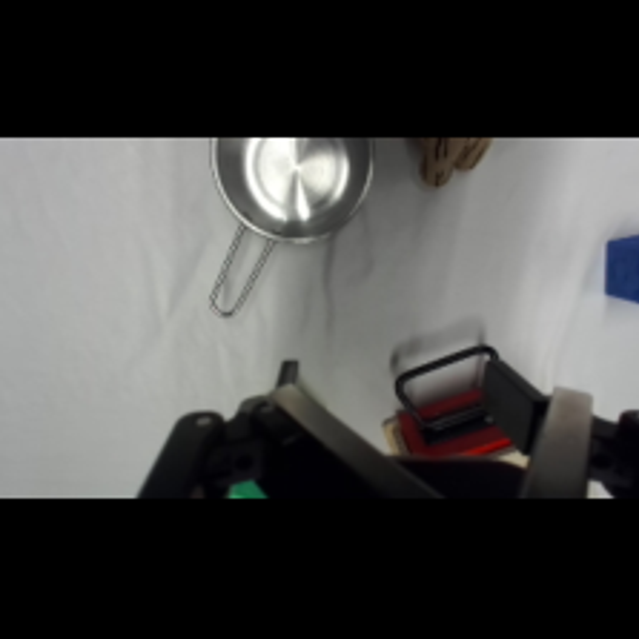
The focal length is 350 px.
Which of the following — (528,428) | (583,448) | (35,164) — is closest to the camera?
(583,448)

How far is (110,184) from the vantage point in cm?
33.5

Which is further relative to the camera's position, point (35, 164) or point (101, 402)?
point (101, 402)

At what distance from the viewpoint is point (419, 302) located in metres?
0.369

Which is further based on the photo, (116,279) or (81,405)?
(81,405)

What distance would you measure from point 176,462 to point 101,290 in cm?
34.2

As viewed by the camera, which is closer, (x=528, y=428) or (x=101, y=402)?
(x=528, y=428)

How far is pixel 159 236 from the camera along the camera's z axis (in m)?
0.348

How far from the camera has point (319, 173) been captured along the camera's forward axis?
0.332m

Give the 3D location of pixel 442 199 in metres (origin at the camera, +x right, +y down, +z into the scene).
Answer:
(0.122, -0.119, 0.342)

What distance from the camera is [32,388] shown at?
0.389m

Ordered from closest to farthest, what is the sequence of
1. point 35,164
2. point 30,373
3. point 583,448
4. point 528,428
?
point 583,448 < point 528,428 < point 35,164 < point 30,373

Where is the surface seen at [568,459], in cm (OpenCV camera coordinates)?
(5.6, 3.2, 7.7)

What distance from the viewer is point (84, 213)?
0.341 m

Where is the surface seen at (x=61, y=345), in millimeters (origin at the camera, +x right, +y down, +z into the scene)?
(-278, 28, 376)

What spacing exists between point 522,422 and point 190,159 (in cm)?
34.2

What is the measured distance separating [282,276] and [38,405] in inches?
12.43

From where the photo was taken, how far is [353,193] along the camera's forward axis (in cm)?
32.0

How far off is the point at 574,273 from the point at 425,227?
0.168 metres

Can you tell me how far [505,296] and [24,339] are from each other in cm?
51.7

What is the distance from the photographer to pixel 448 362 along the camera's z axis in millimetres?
373

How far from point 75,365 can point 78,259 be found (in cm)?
11.8

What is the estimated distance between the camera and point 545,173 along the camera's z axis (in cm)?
33.6
